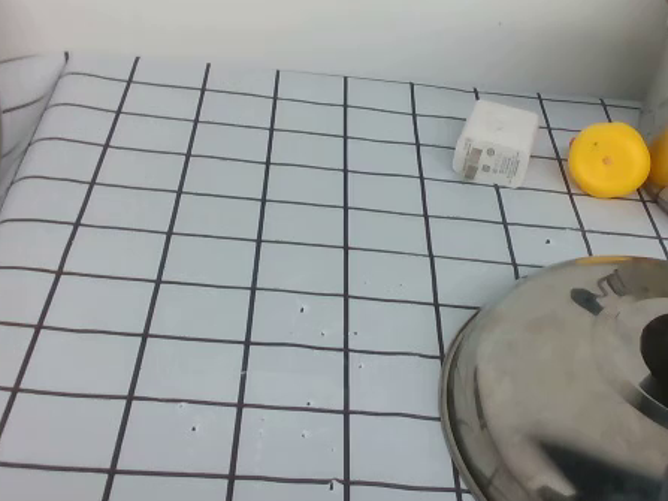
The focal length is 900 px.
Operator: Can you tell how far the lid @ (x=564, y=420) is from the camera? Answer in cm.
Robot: Estimated at 35.5 cm.
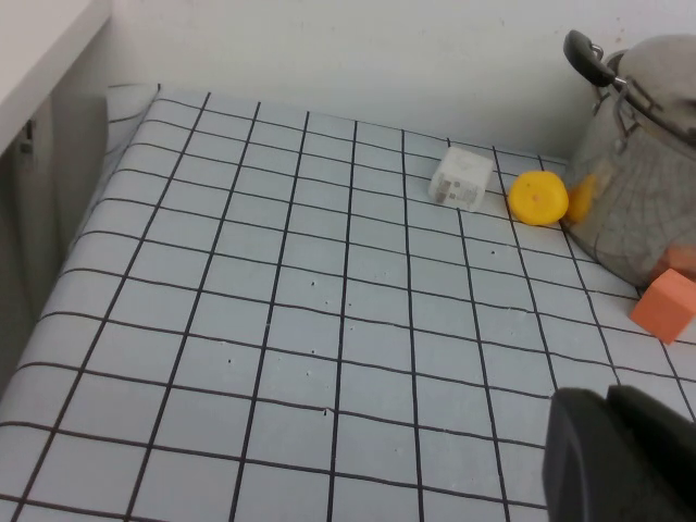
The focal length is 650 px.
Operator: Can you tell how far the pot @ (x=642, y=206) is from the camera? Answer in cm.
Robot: Estimated at 49.9 cm.
